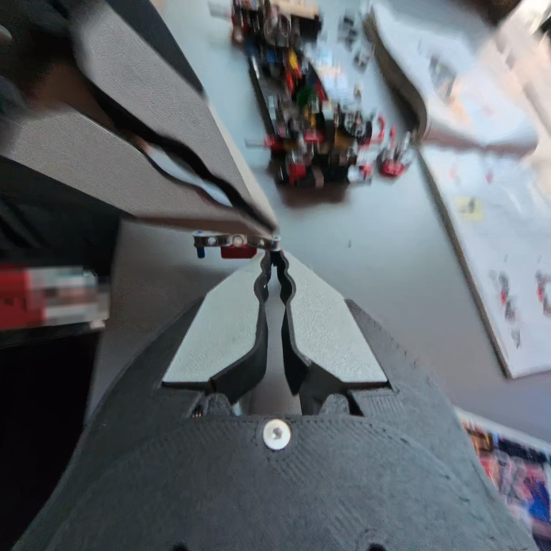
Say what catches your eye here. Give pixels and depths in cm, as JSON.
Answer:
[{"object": "grey beam", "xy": [235, 240], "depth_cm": 11.5}]

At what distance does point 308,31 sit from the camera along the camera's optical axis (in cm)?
21.9

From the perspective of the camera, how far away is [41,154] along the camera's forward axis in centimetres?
7.9

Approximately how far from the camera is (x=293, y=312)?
0.290ft

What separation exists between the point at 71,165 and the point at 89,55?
0.037 m

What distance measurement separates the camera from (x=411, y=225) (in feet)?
0.733

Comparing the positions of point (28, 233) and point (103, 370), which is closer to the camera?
point (103, 370)

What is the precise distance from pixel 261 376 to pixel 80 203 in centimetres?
9.0

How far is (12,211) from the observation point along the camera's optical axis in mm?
229

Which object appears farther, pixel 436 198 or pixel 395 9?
pixel 395 9

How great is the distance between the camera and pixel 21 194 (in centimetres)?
7.8

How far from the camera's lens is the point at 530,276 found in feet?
0.778

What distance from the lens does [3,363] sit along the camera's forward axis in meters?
0.167

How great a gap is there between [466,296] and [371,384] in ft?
0.684

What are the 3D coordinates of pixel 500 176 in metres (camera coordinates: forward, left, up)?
(0.285, -0.277, 0.122)

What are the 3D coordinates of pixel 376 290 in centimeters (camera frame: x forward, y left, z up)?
(18.8, -8.2, -1.2)

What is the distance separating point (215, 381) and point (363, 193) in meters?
0.216

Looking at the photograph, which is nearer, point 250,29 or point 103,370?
point 103,370
